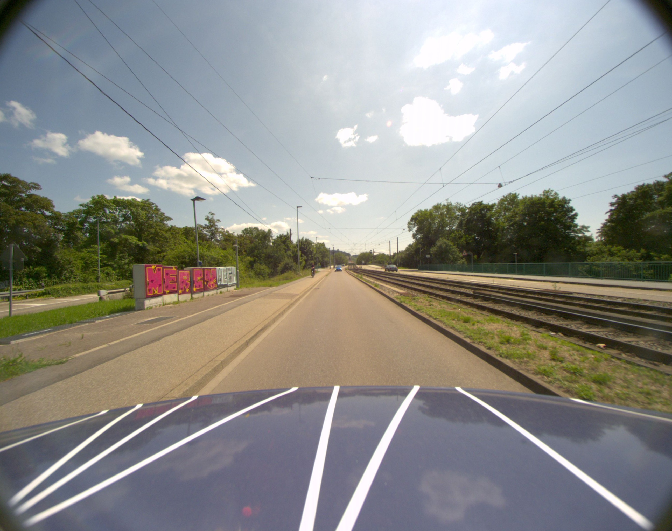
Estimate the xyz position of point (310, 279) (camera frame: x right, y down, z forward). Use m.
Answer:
(-2.82, 1.24, 24.99)

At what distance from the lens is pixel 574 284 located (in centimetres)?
1718

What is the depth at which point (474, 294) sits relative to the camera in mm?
11517

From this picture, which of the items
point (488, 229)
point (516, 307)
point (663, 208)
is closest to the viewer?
point (516, 307)

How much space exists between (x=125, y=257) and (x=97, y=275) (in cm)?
840

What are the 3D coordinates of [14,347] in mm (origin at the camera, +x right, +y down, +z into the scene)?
(-6268, 1539, 4588)

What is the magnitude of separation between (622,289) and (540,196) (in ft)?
136

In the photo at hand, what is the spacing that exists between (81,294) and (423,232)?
62.1m

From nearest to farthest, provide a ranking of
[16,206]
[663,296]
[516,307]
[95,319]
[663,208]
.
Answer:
[95,319]
[516,307]
[663,296]
[16,206]
[663,208]

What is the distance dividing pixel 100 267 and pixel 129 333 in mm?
32339

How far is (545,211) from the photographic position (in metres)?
43.1

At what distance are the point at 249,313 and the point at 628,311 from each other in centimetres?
1215

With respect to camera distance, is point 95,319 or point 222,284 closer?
point 95,319

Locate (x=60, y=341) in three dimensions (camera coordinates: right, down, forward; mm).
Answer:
(-5928, 1564, 5052)

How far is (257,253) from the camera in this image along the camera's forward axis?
147ft

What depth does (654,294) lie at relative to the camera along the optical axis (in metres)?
11.5

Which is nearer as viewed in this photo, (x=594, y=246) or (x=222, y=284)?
(x=222, y=284)

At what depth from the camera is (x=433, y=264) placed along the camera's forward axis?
53.8m

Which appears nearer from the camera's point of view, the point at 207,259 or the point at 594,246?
the point at 207,259

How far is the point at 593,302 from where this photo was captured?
28.3ft

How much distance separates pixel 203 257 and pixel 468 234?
54768 millimetres

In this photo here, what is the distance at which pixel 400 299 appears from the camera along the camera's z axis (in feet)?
32.0

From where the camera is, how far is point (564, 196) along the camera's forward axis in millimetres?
43336
